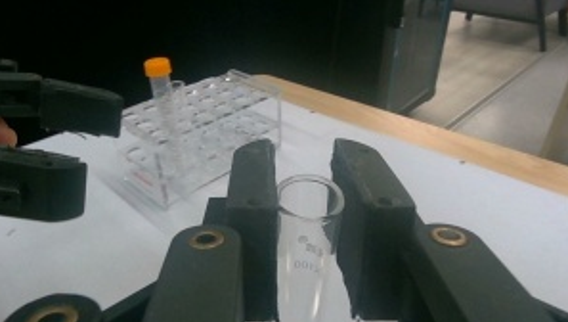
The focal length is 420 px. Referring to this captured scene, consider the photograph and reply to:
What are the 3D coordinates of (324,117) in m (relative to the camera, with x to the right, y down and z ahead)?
(0.051, -0.055, 0.538)

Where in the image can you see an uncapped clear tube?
(303,267)

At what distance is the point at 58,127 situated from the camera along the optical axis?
212mm

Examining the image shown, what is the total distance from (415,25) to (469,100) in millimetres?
777

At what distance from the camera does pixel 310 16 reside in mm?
1456

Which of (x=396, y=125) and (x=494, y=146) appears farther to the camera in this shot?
(x=396, y=125)

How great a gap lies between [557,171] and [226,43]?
46.16 inches

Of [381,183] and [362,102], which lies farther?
[362,102]

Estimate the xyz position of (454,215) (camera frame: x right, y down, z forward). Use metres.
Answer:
(0.150, 0.048, 0.369)

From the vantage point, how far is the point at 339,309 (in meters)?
0.284

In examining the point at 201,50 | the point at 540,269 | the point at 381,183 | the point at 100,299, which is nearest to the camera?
the point at 381,183

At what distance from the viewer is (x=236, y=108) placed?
0.403 m

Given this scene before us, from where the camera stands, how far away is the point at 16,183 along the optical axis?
137 mm

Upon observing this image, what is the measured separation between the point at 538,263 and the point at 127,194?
0.360m

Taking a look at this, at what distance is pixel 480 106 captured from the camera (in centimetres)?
221.2

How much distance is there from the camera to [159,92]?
0.365m

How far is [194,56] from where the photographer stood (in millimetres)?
1328

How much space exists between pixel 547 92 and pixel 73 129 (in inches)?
106.51
